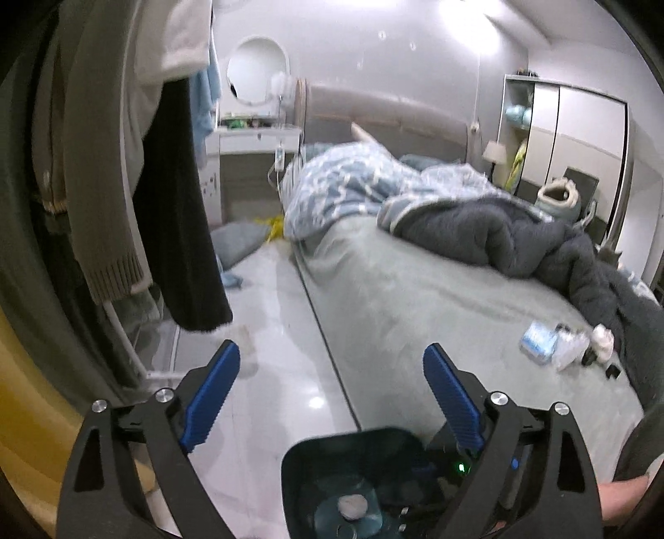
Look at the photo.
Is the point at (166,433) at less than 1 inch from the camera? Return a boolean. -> false
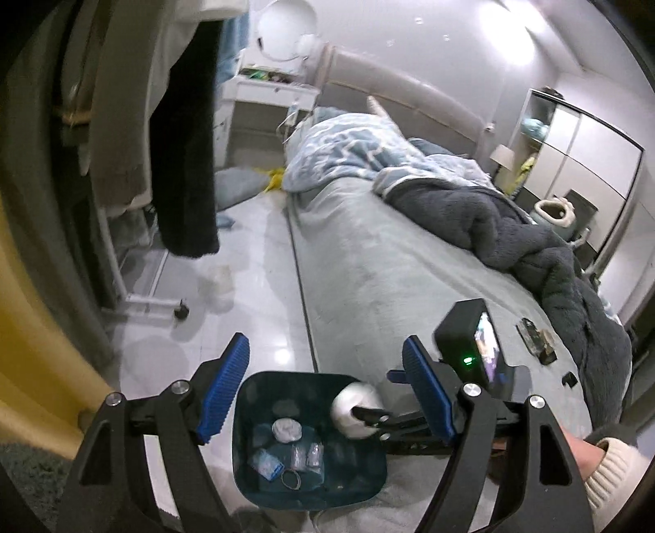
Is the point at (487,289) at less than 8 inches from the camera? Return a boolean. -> false
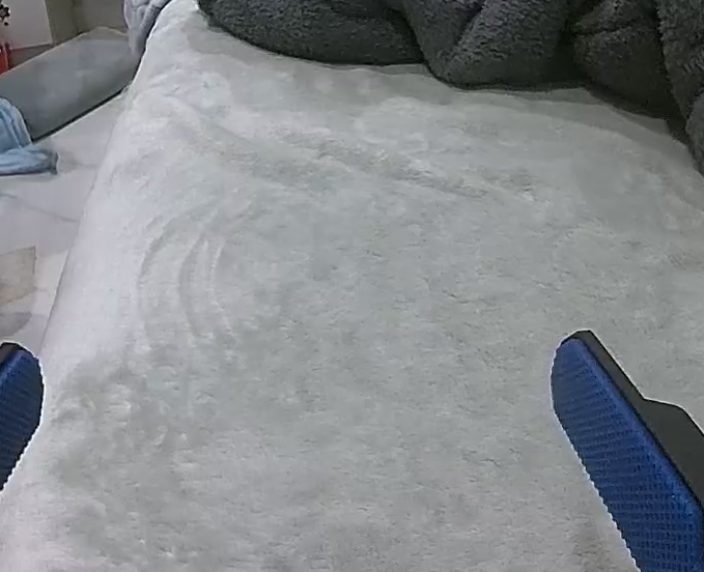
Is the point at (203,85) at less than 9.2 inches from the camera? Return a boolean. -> false
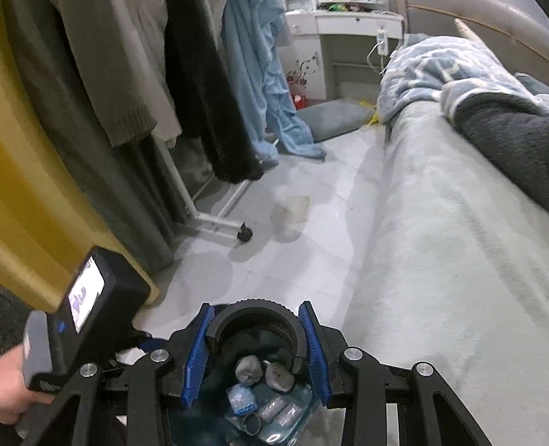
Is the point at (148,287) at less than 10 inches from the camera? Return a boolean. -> true
